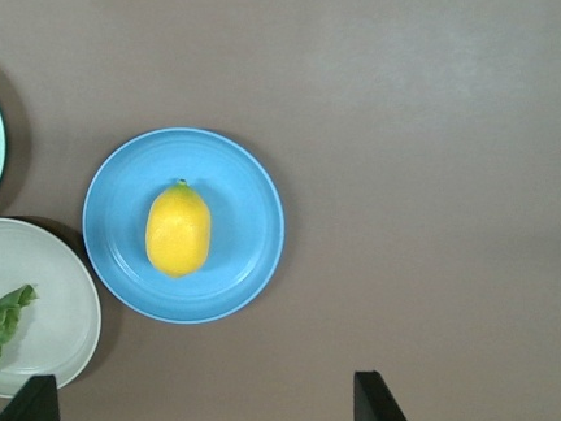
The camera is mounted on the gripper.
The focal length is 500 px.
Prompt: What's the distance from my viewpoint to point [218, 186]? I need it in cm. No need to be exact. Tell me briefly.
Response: Somewhere near 50 centimetres.

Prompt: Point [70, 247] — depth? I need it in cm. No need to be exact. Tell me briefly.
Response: About 52 centimetres from the camera.

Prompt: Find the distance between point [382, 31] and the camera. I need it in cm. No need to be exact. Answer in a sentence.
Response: It's roughly 48 centimetres from the lens.

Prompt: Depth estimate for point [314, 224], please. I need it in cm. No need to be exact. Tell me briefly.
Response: Around 52 centimetres.

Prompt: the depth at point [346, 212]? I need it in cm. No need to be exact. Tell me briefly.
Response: Approximately 52 centimetres.

